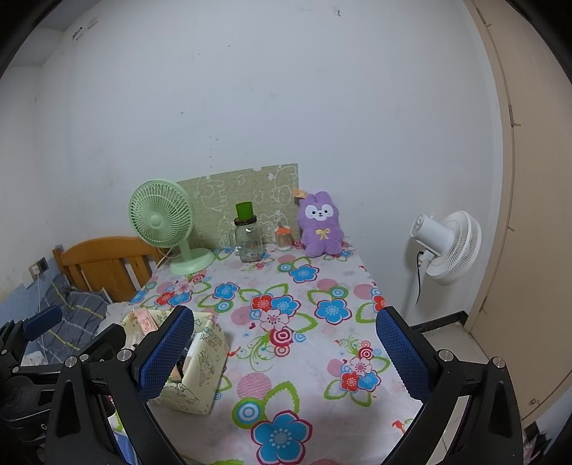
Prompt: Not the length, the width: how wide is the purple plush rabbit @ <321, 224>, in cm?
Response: 12.9 centimeters

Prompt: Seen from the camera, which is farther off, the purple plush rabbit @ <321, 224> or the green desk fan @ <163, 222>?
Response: The purple plush rabbit

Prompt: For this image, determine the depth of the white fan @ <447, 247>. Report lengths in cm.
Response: 62.8 centimeters

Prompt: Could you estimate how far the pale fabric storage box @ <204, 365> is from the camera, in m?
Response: 0.275 meters

